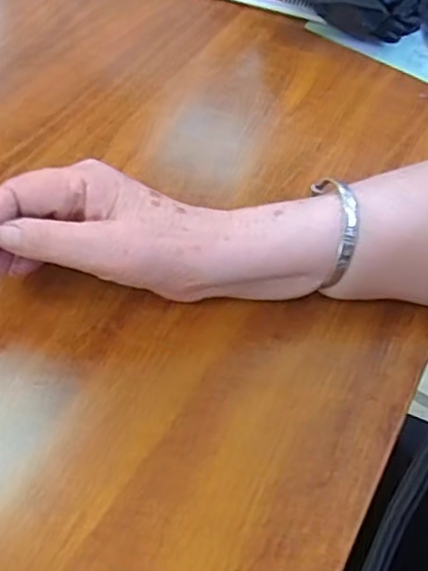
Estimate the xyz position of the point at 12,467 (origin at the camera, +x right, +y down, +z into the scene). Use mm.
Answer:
(-95, 86, 308)

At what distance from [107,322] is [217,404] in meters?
0.075

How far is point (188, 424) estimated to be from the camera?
13.11 inches

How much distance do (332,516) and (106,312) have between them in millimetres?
157

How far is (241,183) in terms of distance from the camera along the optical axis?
43.7 centimetres

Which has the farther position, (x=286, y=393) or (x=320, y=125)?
(x=320, y=125)

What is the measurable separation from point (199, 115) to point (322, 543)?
292 mm

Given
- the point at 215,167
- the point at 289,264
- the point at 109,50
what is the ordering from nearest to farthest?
the point at 289,264
the point at 215,167
the point at 109,50

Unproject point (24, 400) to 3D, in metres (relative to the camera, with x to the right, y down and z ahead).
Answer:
(-0.095, 0.057, 0.326)

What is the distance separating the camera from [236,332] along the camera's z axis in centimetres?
36.9

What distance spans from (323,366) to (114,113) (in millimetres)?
231

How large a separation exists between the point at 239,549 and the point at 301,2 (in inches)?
17.21

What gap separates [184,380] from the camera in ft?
1.139

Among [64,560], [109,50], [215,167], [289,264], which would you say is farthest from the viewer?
[109,50]

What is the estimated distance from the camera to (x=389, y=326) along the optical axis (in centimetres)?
38.4

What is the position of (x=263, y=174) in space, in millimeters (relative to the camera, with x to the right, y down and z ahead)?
(33, -75, 442)

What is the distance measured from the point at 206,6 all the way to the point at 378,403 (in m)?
0.367

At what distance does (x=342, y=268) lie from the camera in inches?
14.00

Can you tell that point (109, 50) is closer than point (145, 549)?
No

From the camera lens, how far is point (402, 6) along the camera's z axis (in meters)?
0.500

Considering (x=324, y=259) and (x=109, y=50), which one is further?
(x=109, y=50)

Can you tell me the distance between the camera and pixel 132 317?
36.5 cm

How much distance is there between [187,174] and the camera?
0.433 meters
